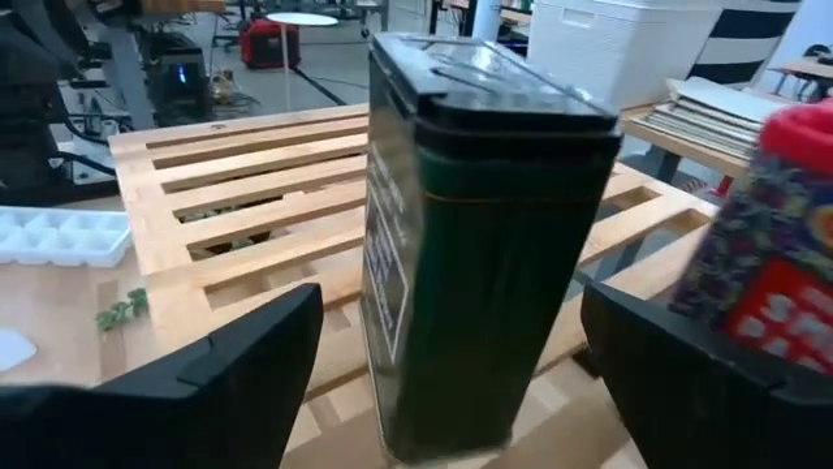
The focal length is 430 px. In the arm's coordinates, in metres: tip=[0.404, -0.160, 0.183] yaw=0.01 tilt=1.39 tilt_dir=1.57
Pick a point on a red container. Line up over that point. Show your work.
Red container: at (777, 248)
Spot straight below the gripper: (458, 309)
Error right in the picture ≈ 0.047 m
Error up in the picture ≈ -0.025 m (measured in the arm's xy plane; from this camera angle, the point appears above the landing spot)
Picture right, in the arm's axes = (cos(yaw), sin(yaw)) = (cos(0.01), sin(0.01)) = (1.000, 0.010)
Picture up, in the arm's axes = (-sin(yaw), cos(yaw)) = (-0.010, 1.000)
Move = error right * picture right + error up * picture up = 0.047 * (1.000, 0.010) + (-0.025) * (-0.010, 1.000) = (0.047, -0.025) m
Target = tip + move = (0.404, -0.160) + (0.047, -0.025) = (0.451, -0.185) m
Distance to move = sqrt(0.047^2 + (-0.025)^2) = 0.053 m
Lined up before the move (within 0.02 m)? 0.053 >= 0.02, so no
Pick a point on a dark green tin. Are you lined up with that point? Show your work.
Dark green tin: at (475, 248)
Spot straight below the gripper: (458, 309)
Error right in the picture ≈ -0.004 m
Error up in the picture ≈ -0.032 m (measured in the arm's xy plane; from this camera angle, the point appears above the landing spot)
Picture right, in the arm's axes = (cos(yaw), sin(yaw)) = (cos(0.01), sin(0.01)) = (1.000, 0.010)
Picture up, in the arm's axes = (-sin(yaw), cos(yaw)) = (-0.010, 1.000)
Move = error right * picture right + error up * picture up = -0.004 * (1.000, 0.010) + (-0.032) * (-0.010, 1.000) = (-0.004, -0.032) m
Target = tip + move = (0.404, -0.160) + (-0.004, -0.032) = (0.400, -0.192) m
Distance to move = sqrt((-0.004)^2 + (-0.032)^2) = 0.032 m
Lined up (within 0.02 m)? 0.032 >= 0.02, so no
